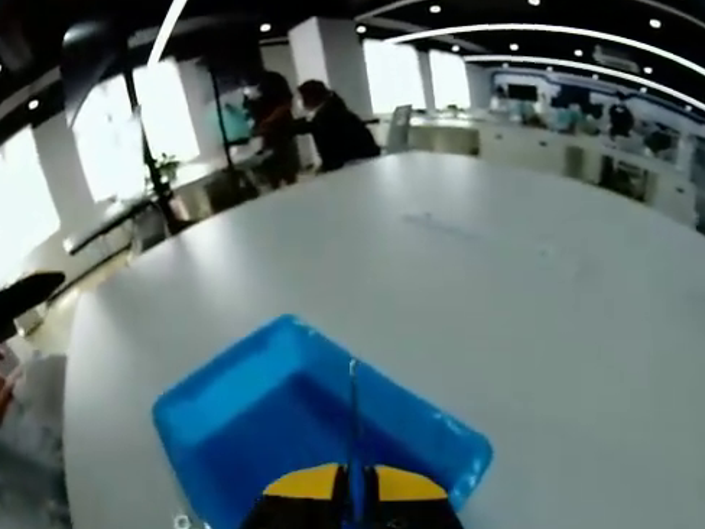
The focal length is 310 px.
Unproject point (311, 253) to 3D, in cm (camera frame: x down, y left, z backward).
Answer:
(-1.6, 5.8, -42.9)

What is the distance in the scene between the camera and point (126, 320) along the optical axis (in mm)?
360

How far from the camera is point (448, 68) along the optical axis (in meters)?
4.615

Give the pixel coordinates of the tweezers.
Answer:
(353, 411)

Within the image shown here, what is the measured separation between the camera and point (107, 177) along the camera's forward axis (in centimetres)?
281.2

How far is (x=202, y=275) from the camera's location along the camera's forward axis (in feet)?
1.415

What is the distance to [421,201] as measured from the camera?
56.8 cm

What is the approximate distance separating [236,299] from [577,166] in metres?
2.957

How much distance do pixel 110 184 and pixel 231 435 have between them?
4146 millimetres

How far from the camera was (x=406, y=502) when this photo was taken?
6.5cm

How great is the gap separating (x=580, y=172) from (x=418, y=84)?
10.882 feet

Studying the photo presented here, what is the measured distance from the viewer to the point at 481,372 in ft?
0.682

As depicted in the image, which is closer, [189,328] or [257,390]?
[257,390]

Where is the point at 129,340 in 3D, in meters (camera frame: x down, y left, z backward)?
(0.085, 0.293, -0.314)

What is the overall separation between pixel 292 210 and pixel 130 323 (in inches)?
15.33

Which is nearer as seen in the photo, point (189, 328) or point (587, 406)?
point (587, 406)

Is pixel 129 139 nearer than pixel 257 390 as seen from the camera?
No

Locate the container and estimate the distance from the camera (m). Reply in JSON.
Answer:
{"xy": [278, 425], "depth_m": 0.188}

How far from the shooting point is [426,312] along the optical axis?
28.0 centimetres
